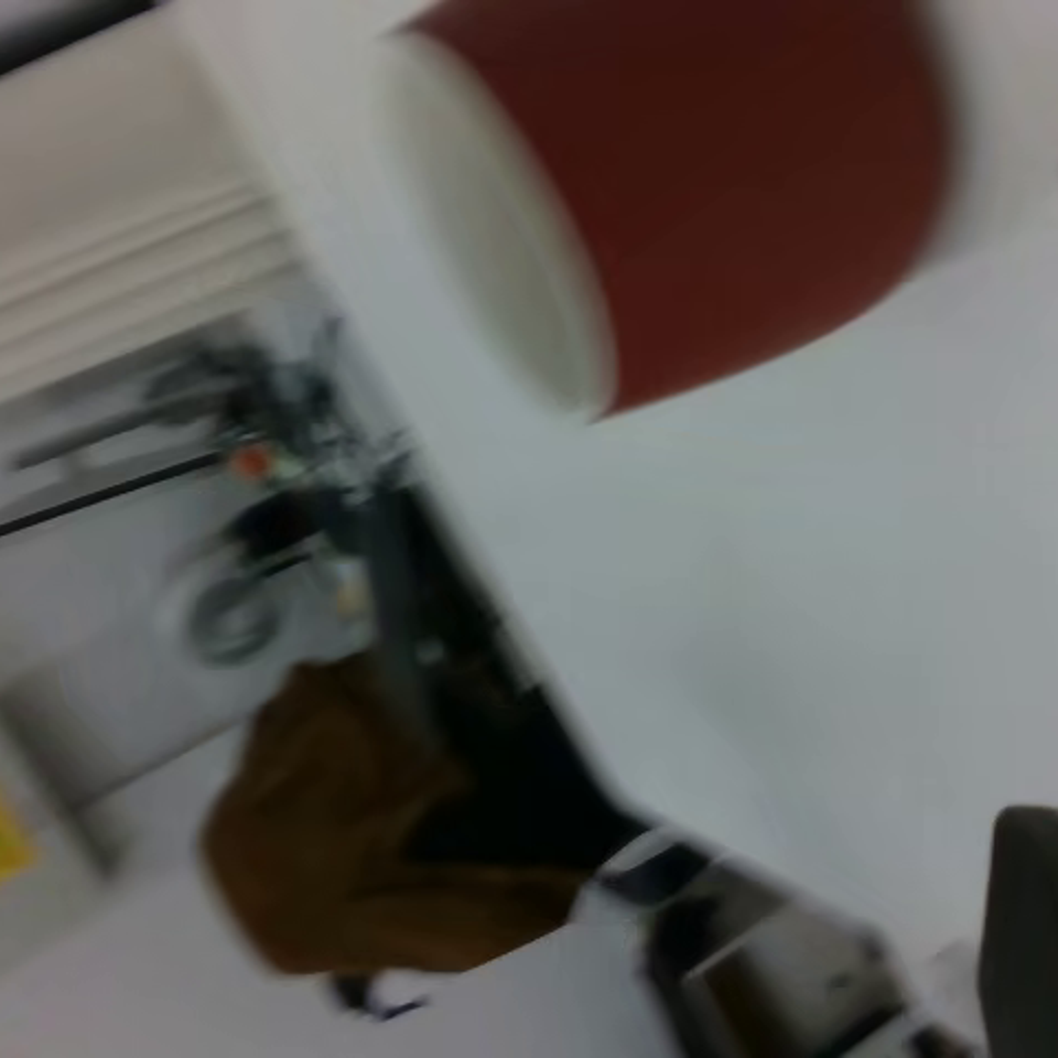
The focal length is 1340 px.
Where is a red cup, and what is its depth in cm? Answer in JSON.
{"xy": [671, 188], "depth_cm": 23.2}
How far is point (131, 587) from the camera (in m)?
2.90
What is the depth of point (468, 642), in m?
1.34
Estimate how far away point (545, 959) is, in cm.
311.0
